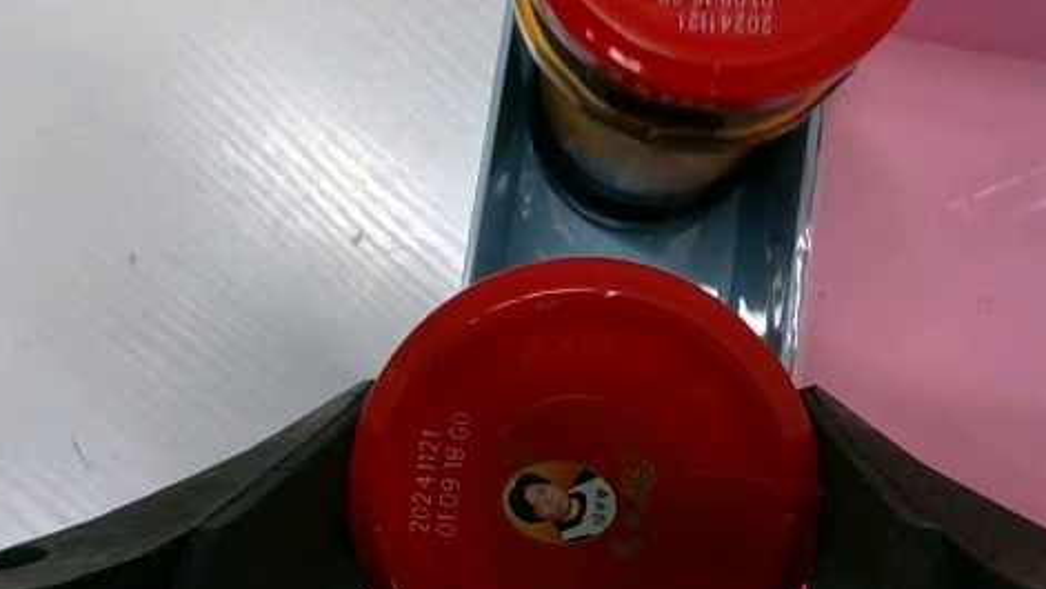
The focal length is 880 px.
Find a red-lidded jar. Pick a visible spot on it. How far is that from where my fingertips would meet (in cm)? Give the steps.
Where the fingertips would meet: at (589, 406), depth ~ 14.9 cm
Red-lidded jar: at (587, 490), depth ~ 11.9 cm
Ahead = object depth - fingertip depth = 11.9 - 14.9 = -3.0 cm
Right of the fingertips ~ 0.1 cm
Down from the fingertips ~ 0.8 cm
Distance = sqrt(ahead**2 + right**2 + down**2) = sqrt((-3.0)**2 + 0.1**2 + 0.8**2) = 3.1 cm
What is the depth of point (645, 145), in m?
0.163
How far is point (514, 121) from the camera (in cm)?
20.9
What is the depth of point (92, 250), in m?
0.251
